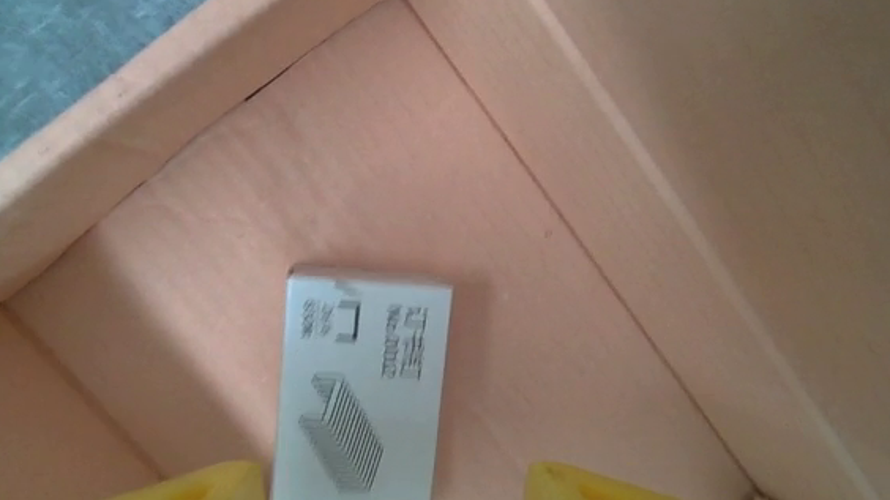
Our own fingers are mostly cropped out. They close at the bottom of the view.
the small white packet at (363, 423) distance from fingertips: 2 cm
